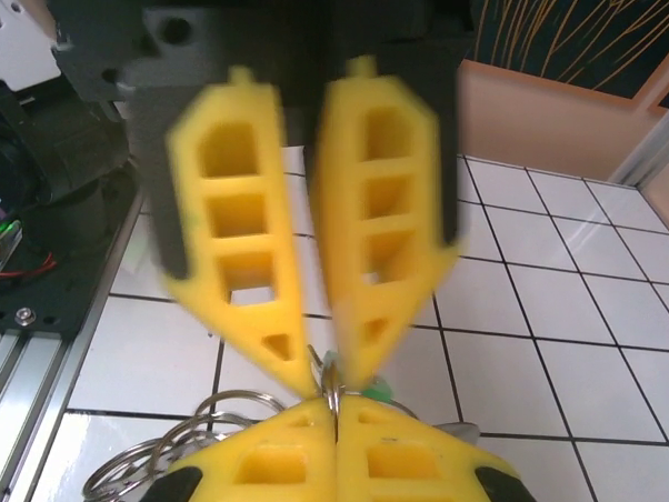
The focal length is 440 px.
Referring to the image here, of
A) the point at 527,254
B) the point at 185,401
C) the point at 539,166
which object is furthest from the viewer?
the point at 539,166

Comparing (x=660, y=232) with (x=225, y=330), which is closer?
(x=225, y=330)

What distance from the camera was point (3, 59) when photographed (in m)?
0.263

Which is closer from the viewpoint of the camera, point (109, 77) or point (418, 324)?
point (109, 77)

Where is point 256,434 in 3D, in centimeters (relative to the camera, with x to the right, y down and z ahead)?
(-1.3, 3.1, 7.3)

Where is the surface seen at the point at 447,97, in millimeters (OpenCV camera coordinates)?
(22, -31, 88)

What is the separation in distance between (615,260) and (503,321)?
22.5 centimetres

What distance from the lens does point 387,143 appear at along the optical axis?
9.4cm

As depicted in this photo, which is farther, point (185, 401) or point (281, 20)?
point (185, 401)

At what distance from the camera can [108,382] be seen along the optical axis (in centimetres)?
31.2

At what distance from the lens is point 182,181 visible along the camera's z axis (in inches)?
3.14

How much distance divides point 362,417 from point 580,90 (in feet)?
2.336

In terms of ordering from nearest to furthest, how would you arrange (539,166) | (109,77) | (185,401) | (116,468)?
(109,77) → (116,468) → (185,401) → (539,166)

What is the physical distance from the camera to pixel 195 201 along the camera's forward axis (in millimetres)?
81

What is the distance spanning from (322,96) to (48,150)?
26.1 centimetres

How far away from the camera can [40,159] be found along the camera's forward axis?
27.2 centimetres

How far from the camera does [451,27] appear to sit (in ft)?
0.353

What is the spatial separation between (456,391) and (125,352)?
27.2cm

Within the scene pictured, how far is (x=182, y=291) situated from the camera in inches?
3.21

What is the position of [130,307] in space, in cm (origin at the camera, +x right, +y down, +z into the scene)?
(-16.9, 4.6, 35.7)

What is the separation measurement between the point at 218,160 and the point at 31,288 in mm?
335

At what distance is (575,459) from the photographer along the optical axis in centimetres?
35.8

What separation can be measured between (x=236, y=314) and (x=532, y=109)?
0.690 meters
